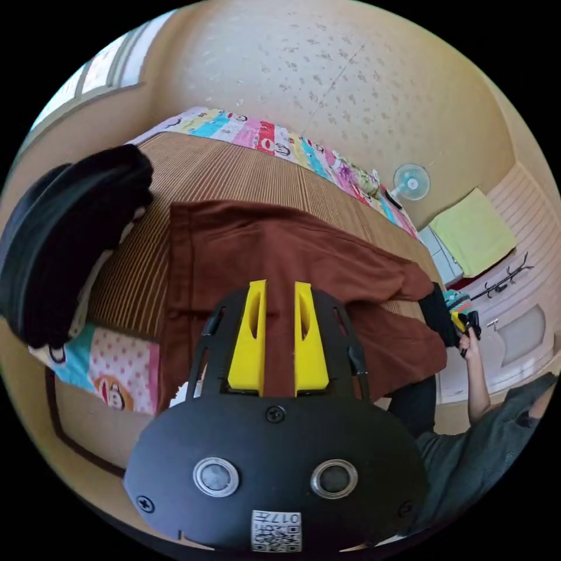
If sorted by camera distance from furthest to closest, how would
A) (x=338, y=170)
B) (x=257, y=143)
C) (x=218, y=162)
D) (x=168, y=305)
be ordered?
(x=338, y=170), (x=257, y=143), (x=218, y=162), (x=168, y=305)

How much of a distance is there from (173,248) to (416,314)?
836 mm

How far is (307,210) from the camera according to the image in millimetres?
496

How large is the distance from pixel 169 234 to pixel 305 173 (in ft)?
2.104

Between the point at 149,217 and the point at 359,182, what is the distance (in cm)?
114.9

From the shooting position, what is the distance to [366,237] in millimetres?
616

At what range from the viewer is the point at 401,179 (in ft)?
3.375

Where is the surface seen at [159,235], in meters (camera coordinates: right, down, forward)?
(-0.241, -0.100, 0.259)

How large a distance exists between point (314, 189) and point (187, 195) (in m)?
0.484

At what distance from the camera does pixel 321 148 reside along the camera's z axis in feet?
3.252

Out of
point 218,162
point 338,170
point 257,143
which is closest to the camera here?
point 218,162

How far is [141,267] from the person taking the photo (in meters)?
0.220

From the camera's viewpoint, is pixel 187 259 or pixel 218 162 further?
pixel 218 162

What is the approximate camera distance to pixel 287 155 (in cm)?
67.5

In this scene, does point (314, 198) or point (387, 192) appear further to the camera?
point (387, 192)

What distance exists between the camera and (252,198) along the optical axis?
1.353ft

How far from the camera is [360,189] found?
91.8cm

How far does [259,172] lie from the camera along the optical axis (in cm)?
49.2

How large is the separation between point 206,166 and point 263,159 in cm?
26.2

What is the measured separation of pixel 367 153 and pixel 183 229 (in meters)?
1.578

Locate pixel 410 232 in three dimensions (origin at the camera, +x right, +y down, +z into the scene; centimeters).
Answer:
(97.9, -41.5, 100.3)

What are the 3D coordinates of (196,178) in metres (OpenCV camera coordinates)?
(-0.245, -0.302, 0.366)

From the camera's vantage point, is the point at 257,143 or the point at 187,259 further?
the point at 257,143
